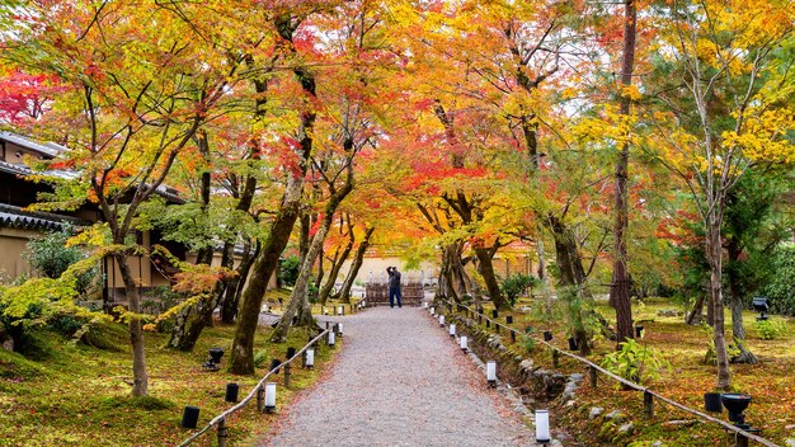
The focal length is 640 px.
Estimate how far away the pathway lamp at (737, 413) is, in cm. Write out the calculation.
Endpoints: (738, 393), (738, 427)
Real size ≈ 33.4 cm
Size in pixels = 427 - 393 = 34 px
Distance = focal length × real size / size in pixels = 640 × 33.4 / 34 = 628.7 cm
